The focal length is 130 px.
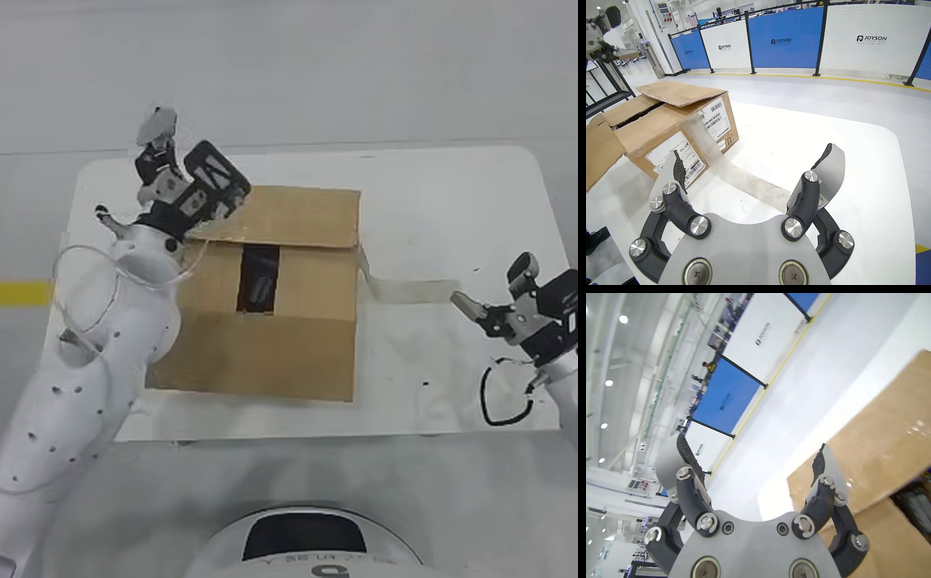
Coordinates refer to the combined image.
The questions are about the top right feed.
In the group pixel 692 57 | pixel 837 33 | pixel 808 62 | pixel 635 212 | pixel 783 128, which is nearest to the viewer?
pixel 635 212

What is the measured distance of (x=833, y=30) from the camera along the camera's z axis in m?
1.931

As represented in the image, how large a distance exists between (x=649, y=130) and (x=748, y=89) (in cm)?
241.2

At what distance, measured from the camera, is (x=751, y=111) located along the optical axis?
0.541m

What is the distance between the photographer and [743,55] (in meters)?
2.996

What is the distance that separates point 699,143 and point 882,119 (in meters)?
1.918

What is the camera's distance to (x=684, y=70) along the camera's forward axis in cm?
431.5

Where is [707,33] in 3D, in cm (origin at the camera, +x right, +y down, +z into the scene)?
(-103.7, -259.9, 308.4)

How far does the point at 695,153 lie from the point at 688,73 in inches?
188.07

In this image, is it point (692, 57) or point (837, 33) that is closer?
point (837, 33)

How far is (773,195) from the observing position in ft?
0.914

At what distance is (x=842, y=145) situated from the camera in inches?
13.60

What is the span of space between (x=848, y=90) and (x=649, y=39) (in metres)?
5.158

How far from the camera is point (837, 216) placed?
228mm

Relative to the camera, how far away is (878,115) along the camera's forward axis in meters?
1.395

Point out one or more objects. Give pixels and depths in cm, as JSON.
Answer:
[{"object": "tape strip", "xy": [747, 181], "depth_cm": 31.3}, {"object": "labelled box", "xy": [667, 129], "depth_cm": 24.1}, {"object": "table", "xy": [855, 161], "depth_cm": 30.3}]

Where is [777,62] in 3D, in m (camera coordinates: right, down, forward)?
(0.579, -1.650, 2.718)

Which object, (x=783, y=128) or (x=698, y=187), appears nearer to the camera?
(x=698, y=187)
